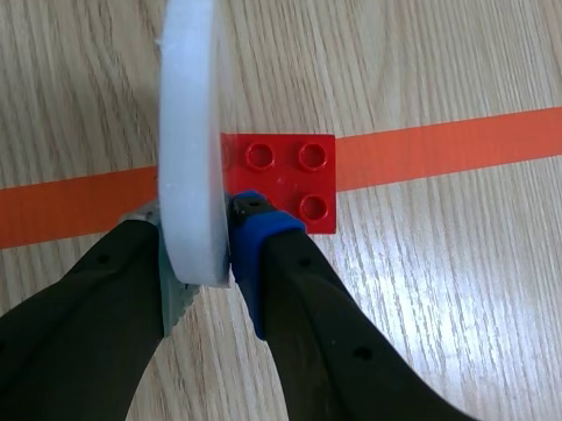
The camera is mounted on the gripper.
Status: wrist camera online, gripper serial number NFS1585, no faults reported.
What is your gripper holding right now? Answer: It is holding a white, slab-like object with rounded edges.
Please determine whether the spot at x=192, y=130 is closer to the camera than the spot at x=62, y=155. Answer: yep
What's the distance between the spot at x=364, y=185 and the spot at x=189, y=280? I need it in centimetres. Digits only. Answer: 10
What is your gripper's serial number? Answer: My gripper's serial number is NFS1585.
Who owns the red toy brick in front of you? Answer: Can't tell from the photo.
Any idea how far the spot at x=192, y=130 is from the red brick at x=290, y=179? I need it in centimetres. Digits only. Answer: 8
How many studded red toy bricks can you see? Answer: Just one.
